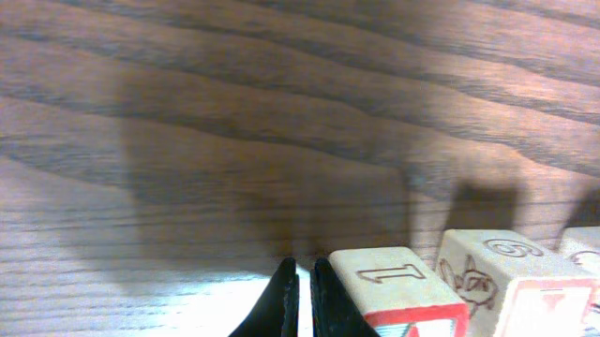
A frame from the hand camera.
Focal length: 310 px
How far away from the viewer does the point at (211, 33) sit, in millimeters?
76 millimeters.
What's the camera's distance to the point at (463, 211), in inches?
4.1 inches.
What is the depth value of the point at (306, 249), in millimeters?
96 millimeters.
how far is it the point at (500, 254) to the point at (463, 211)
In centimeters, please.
1.9 centimeters.
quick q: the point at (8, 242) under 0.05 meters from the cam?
No.
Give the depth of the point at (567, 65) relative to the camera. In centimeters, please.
9.9 centimeters.
